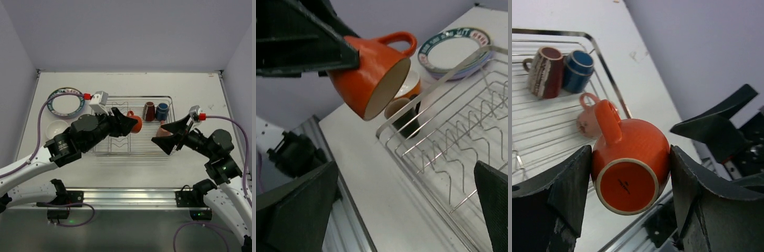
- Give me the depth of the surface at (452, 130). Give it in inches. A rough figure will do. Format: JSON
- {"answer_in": 21}
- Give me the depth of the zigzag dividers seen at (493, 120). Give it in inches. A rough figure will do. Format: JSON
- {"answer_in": 19}
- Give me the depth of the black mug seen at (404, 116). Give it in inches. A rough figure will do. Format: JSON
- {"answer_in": 20}
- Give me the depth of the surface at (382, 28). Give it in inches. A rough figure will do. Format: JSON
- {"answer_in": 32}
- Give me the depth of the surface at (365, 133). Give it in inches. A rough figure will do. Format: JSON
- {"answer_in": 26}
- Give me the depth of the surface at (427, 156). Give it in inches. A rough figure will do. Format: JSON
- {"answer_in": 20}
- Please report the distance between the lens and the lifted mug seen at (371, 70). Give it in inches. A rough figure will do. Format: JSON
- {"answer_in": 7}
